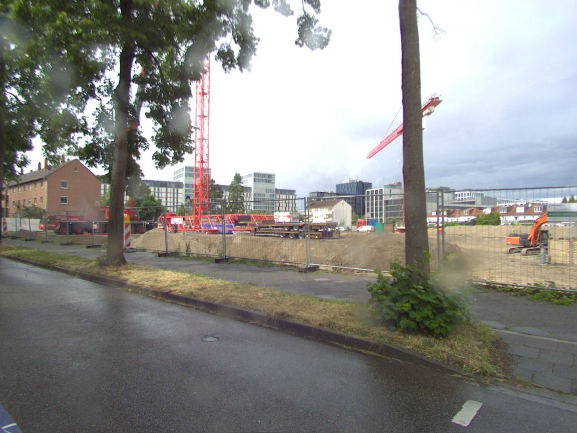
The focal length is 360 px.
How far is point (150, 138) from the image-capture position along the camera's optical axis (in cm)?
1247

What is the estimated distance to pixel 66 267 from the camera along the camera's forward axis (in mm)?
10693

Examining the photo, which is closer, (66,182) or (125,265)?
(125,265)

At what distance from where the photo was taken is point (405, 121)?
5022mm

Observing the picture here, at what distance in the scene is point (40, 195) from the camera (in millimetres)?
61828

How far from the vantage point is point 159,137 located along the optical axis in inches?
421

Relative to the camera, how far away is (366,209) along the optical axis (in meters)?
8.66

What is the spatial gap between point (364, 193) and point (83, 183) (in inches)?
2717

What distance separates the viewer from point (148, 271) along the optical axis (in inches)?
372

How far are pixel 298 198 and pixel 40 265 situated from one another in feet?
29.8

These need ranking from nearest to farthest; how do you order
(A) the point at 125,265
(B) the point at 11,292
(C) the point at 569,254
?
1. (B) the point at 11,292
2. (A) the point at 125,265
3. (C) the point at 569,254

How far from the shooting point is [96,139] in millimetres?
11345

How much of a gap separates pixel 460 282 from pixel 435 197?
729 inches

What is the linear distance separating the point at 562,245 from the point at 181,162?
121 feet

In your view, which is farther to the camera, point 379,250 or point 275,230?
point 275,230

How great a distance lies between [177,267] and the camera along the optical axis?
10505 mm

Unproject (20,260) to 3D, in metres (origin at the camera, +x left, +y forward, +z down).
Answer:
(10.41, 13.35, 1.66)

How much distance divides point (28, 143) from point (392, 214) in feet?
74.6

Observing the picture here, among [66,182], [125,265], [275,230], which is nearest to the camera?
[125,265]

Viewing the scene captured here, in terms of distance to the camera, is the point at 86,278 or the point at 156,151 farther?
the point at 156,151

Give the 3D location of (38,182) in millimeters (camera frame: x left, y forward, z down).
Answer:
(45326, 62458, -5971)

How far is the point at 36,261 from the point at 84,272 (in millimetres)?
4440

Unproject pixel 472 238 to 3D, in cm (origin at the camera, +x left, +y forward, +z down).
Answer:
(-3792, 7702, 448)
